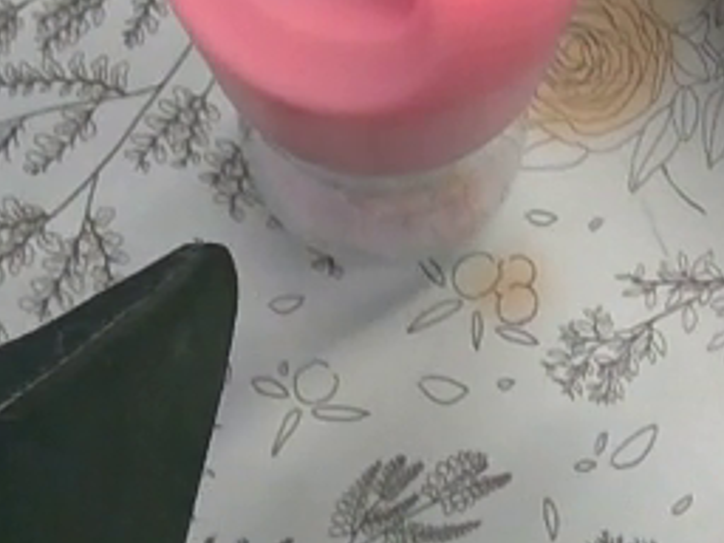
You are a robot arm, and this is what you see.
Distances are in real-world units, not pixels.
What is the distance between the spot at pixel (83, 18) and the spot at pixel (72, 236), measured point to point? 0.044 meters
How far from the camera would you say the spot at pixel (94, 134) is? 0.223 meters
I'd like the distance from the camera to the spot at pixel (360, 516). 0.215 meters
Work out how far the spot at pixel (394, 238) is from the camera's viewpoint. 0.205 meters
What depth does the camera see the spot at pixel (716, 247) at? 0.218 meters
